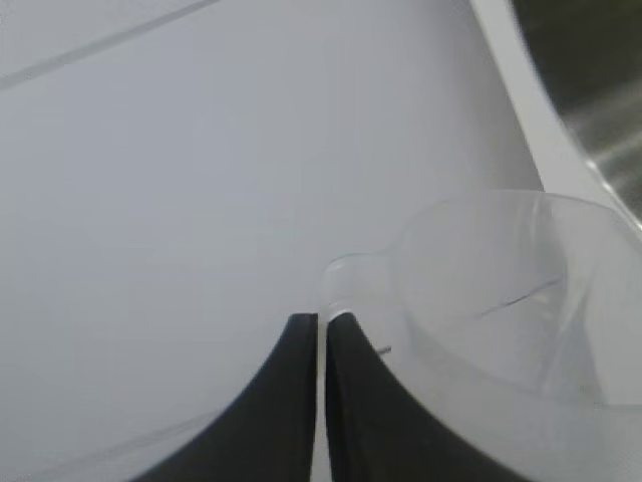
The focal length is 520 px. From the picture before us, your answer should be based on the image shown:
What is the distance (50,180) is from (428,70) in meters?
0.367

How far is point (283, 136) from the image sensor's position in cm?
48.8

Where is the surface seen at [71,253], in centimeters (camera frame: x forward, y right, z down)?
(47.7, -23.4, 2.4)

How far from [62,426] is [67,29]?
359 millimetres

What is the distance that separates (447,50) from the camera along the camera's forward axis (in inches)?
19.73

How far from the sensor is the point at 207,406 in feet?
1.602

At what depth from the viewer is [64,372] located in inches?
18.63

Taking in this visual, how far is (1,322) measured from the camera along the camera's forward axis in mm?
469

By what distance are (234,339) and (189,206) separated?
13.3 cm

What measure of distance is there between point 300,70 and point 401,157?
0.126 m

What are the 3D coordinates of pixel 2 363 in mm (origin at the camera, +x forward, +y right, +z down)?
(468, -290, 121)

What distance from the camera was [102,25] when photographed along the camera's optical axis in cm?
46.8

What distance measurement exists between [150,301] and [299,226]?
0.154 meters

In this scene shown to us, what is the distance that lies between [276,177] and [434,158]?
0.155 m

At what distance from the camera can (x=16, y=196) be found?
0.475m

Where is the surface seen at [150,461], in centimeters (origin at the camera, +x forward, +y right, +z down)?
(47.8, -16.1, 21.4)

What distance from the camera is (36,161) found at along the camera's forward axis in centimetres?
47.3

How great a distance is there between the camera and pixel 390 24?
0.493 m
